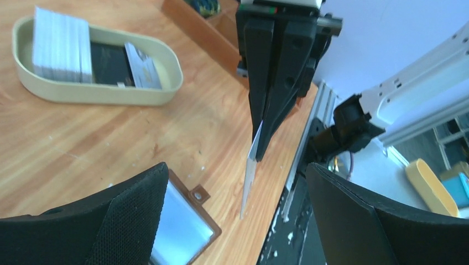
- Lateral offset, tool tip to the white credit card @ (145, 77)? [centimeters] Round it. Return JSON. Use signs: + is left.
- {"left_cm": 14}
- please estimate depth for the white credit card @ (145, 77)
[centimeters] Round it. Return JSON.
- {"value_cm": 34}
